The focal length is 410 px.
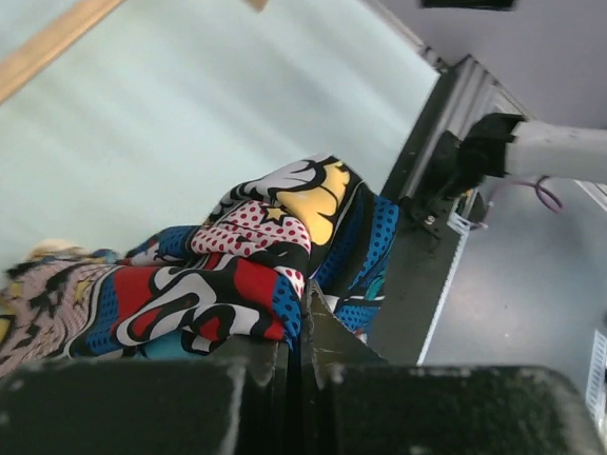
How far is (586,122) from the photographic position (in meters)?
0.813

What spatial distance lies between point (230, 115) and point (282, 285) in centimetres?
48.6

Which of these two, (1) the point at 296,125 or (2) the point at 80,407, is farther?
(1) the point at 296,125

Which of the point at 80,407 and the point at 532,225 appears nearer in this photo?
the point at 80,407

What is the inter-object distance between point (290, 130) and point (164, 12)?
0.228 m

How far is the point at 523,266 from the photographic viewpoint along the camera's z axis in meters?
0.713

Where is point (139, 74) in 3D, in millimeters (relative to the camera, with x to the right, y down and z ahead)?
(-206, -192, 512)

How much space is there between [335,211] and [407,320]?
0.478 meters

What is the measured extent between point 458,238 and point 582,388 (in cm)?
34.5

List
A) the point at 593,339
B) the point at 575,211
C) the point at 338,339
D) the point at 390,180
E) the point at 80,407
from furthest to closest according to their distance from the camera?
the point at 575,211 > the point at 593,339 > the point at 390,180 > the point at 338,339 > the point at 80,407

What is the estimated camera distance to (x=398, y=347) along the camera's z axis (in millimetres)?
558

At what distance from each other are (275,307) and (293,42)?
61.9cm

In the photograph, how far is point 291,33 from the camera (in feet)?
2.102

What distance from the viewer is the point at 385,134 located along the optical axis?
0.666 meters

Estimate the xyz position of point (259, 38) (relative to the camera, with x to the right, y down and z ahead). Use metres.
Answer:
(-0.066, -0.280, 0.610)

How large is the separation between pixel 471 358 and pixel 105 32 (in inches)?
26.38

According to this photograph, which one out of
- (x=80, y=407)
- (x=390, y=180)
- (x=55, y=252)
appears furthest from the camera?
(x=390, y=180)

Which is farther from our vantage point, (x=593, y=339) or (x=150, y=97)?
(x=593, y=339)

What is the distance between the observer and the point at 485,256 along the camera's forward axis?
0.680 metres

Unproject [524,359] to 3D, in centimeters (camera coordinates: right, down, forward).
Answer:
(35.4, 21.2, 65.1)

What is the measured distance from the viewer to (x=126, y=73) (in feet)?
1.658

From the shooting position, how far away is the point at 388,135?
667 mm

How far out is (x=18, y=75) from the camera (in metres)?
0.431
